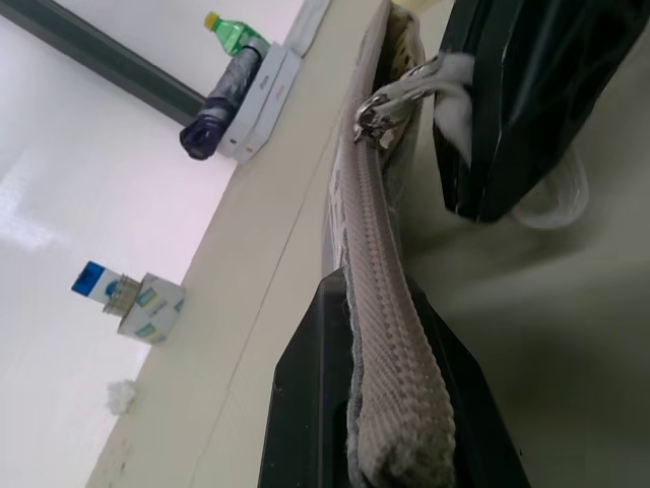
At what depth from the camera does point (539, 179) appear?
0.08m

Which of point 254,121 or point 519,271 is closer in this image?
point 519,271

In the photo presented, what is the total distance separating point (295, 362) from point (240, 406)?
0.21 m

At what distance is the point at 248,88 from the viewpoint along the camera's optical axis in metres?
0.60

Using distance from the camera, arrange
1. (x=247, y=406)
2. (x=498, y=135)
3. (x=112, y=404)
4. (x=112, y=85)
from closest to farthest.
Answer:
(x=498, y=135)
(x=247, y=406)
(x=112, y=404)
(x=112, y=85)

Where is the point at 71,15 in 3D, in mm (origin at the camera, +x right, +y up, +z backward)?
(-509, 471, -809)

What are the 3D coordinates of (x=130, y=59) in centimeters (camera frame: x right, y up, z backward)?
(-40.7, 39.9, -84.6)

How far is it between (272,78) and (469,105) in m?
0.57

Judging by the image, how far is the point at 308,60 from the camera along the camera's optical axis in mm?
594

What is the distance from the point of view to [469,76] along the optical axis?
76mm

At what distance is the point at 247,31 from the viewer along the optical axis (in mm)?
662

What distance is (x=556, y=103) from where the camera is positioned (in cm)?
6.8

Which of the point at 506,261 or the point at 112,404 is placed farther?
the point at 112,404

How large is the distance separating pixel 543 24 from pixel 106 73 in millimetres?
989

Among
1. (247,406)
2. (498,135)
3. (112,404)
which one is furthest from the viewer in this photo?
(112,404)

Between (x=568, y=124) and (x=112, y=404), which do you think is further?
(x=112, y=404)

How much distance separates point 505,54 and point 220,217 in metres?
0.57

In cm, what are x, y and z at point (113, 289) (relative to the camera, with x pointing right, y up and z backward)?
(-27.6, -5.5, -52.9)

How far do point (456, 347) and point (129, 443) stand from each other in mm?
500

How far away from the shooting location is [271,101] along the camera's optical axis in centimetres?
57.8

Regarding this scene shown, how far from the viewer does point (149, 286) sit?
1.784ft

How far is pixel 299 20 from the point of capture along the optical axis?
676 millimetres
